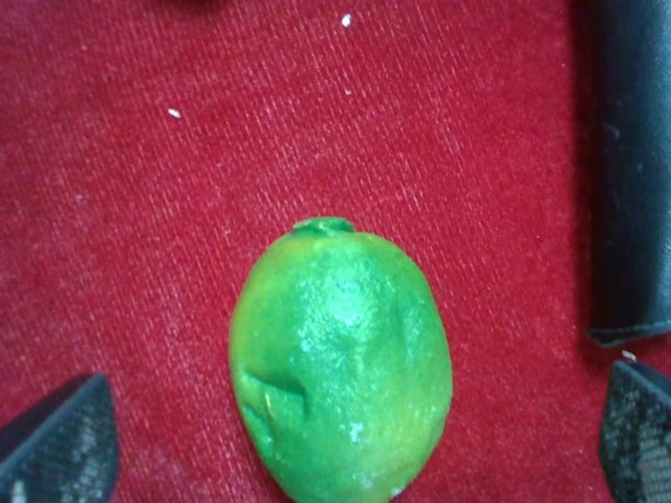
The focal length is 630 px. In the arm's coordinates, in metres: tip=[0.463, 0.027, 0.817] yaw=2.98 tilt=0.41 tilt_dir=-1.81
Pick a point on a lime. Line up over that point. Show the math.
Lime: pixel (341, 369)
Spot straight below the gripper: (347, 383)
Gap right in the image ≈ -0.002 m
Gap up in the image ≈ 0.004 m
Image right, in the arm's axes = (cos(yaw), sin(yaw)) = (cos(2.98), sin(2.98)) = (-0.987, 0.161)
Image up, in the arm's axes = (-sin(yaw), cos(yaw)) = (-0.161, -0.987)
Move = gap right × image right + gap up × image up = -0.002 × (-0.987, 0.161) + 0.004 × (-0.161, -0.987) = (0.001, -0.004) m
Target = tip + move = (0.463, 0.027) + (0.001, -0.004) = (0.464, 0.023) m
Distance to move = √(0.001² + (-0.004)²) = 0.004 m
Lined up before moving (within 0.02 m)? 0.004 < 0.02, so yes
